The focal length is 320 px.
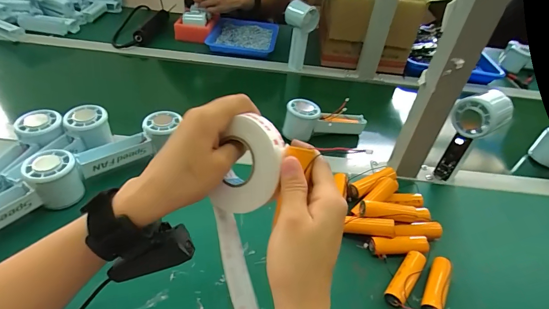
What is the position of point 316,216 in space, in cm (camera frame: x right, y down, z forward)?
(2.9, 4.2, 21.5)

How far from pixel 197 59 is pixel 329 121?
1.284 ft

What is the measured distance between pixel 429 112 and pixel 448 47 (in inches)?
3.45

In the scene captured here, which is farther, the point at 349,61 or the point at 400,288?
the point at 349,61

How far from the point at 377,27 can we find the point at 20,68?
978 mm

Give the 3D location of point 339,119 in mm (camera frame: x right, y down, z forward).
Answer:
(118, -63, 576)

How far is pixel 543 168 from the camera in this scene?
599 millimetres

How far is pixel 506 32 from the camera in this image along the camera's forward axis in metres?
0.986

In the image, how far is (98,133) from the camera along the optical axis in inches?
18.63

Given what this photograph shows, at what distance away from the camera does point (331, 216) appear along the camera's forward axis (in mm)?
215

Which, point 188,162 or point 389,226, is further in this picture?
point 389,226

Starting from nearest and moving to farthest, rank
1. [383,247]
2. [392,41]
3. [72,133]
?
1. [383,247]
2. [72,133]
3. [392,41]

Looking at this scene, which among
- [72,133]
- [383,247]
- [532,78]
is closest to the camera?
[383,247]

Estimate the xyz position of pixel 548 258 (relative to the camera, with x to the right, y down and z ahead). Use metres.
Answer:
(0.373, 0.142, 0.435)

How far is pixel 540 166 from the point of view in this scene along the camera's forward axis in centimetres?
60.3

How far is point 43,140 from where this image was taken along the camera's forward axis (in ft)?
1.459

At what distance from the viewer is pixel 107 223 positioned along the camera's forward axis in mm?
234

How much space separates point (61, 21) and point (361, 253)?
897mm

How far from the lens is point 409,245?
0.400 metres

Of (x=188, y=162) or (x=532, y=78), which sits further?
(x=532, y=78)

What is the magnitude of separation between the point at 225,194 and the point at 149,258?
0.287 feet

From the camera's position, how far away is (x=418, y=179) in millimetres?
516

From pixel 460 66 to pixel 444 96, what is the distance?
0.045m
